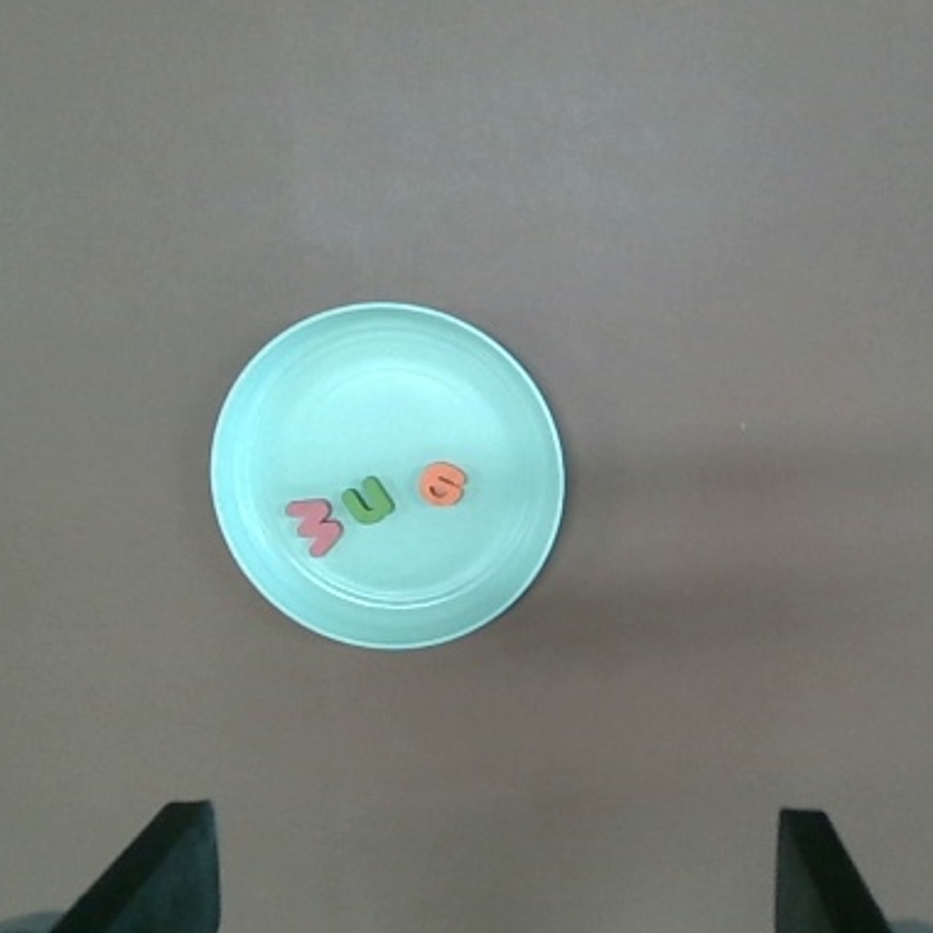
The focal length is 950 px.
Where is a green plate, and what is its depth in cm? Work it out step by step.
Position in the image: (389, 379)
Edges: (209, 476), (565, 476)
Span in pixels = 565 - 209 = 356 px
True span ≈ 20.1 cm
Depth = focal length × true span / span in pixels = 950 × 20.1 / 356 = 53.6 cm
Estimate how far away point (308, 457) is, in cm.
55.4
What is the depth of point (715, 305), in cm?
53.8
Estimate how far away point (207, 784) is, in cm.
59.9
